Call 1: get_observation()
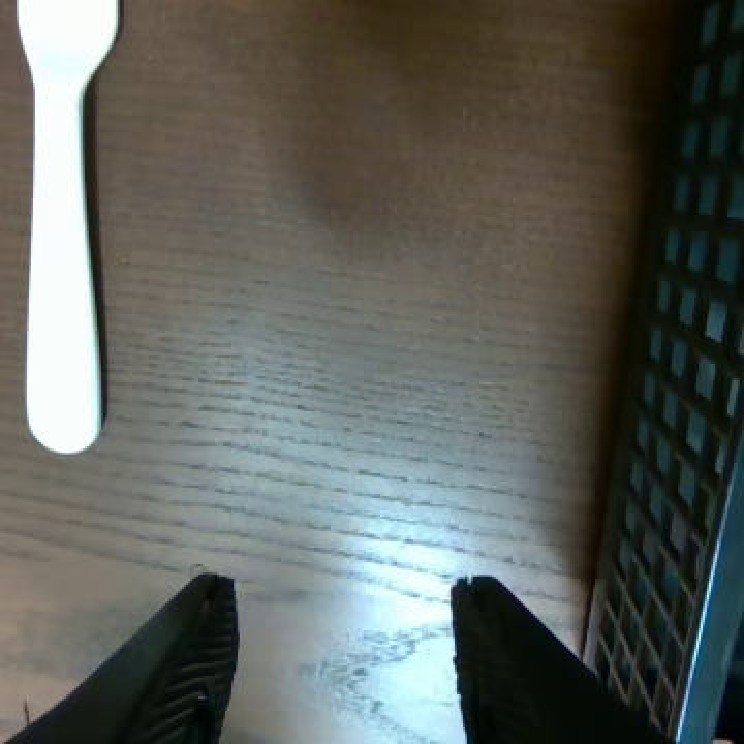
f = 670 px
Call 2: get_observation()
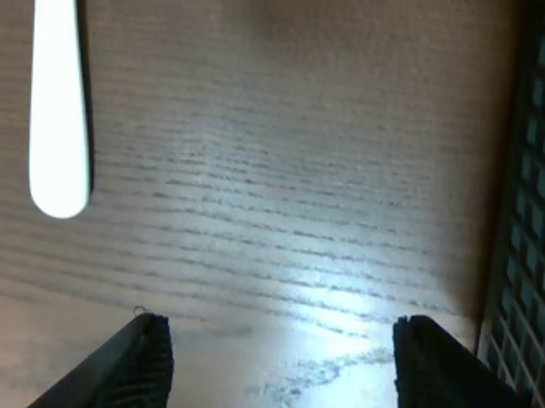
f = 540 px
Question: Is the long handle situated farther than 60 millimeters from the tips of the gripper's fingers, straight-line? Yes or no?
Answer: Yes.

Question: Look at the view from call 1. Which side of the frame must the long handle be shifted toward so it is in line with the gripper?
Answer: right

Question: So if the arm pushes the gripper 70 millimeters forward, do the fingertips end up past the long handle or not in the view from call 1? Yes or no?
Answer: No.

